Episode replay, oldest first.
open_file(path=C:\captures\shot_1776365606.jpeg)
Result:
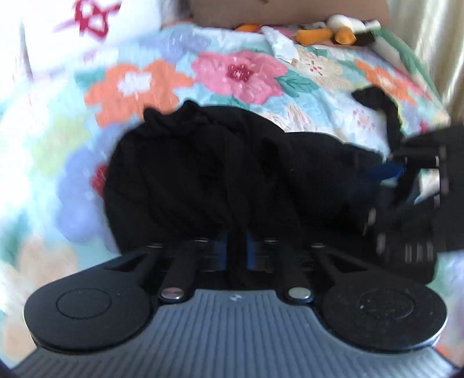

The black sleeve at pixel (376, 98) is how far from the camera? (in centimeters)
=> around 31.1 cm
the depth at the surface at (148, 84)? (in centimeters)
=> around 27.6 cm
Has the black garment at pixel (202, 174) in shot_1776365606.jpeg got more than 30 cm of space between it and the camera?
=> no
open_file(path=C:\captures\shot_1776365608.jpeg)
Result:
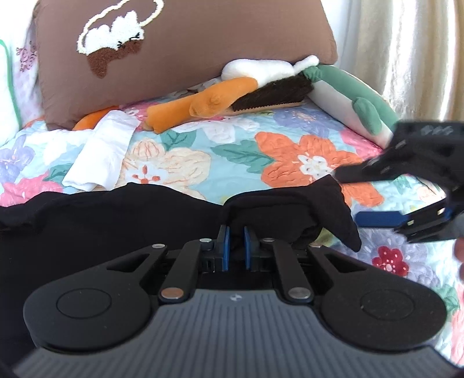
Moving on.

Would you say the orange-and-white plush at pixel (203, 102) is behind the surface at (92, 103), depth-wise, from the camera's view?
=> no
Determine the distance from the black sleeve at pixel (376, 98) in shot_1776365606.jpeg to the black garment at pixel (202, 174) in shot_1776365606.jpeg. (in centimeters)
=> around 34.5 cm
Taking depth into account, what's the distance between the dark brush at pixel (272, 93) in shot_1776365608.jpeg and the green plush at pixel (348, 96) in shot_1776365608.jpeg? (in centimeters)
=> around 14.2 cm
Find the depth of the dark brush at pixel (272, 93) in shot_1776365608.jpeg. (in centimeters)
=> around 37.5 cm
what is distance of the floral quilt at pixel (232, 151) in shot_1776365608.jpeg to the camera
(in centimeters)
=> around 27.8 cm
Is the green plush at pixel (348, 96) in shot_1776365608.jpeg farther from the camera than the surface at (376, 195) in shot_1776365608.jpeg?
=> yes
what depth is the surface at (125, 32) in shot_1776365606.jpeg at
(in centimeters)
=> around 33.1 cm
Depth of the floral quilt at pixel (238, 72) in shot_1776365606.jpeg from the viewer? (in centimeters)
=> around 31.7 cm
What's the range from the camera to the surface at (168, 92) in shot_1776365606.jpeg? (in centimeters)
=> around 27.1 cm
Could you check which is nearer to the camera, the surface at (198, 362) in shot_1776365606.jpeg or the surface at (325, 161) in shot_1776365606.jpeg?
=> the surface at (198, 362) in shot_1776365606.jpeg
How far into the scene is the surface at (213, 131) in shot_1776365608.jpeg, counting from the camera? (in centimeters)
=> around 30.4 cm
